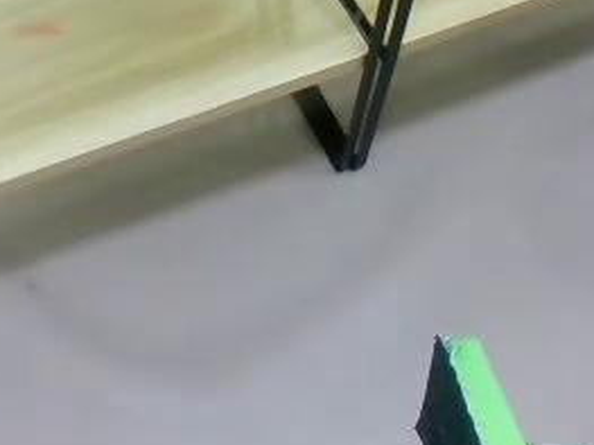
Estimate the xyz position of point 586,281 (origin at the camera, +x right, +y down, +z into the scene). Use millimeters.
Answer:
(236, 50, 642)

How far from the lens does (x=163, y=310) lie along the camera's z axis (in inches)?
23.69

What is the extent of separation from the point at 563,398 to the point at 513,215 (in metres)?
0.153

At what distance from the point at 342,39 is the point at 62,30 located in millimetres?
182

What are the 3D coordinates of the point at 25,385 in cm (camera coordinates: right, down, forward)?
(-19.4, 12.1, 56.9)

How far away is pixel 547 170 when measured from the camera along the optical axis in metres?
0.678

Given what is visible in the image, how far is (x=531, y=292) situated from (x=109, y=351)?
0.327 m

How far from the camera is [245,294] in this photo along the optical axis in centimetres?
61.3

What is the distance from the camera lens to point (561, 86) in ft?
2.344

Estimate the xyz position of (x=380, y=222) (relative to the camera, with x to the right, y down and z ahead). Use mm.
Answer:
(66, 1, 647)

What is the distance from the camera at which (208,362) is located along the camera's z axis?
0.590 m

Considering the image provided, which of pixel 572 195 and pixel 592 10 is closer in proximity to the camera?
pixel 572 195

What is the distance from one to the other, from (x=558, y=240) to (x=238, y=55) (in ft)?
1.034

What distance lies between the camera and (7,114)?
0.478 meters

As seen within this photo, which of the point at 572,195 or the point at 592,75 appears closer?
the point at 572,195

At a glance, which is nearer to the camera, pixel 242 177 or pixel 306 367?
pixel 306 367

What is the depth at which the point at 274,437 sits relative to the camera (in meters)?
0.573

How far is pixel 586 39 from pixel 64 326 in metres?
0.534

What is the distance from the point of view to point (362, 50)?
518mm

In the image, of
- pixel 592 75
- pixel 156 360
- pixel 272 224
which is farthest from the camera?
pixel 592 75

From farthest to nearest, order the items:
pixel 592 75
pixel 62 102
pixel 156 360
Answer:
1. pixel 592 75
2. pixel 156 360
3. pixel 62 102

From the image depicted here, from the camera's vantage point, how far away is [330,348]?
60.2cm

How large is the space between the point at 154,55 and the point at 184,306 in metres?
0.196
